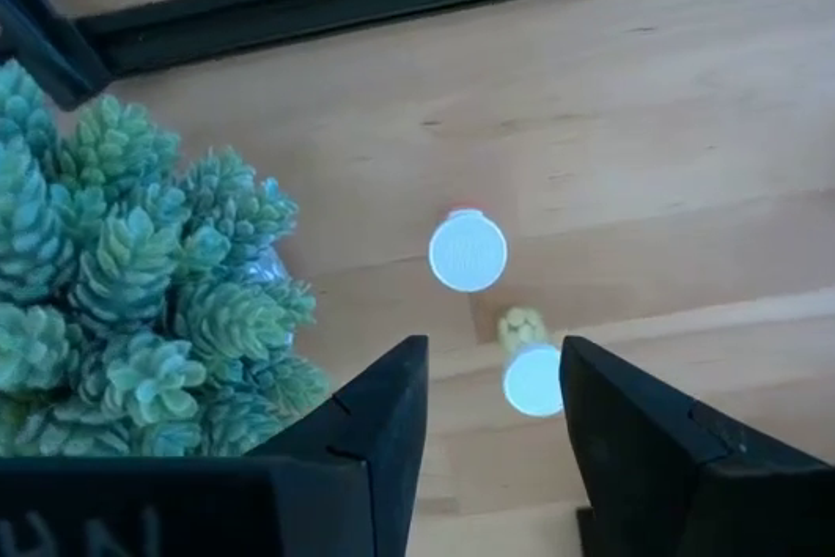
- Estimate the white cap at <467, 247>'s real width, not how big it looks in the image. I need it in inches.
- Looks like 1.0 inches.
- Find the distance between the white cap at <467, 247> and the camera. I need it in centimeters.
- Roughly 16.9 centimeters.
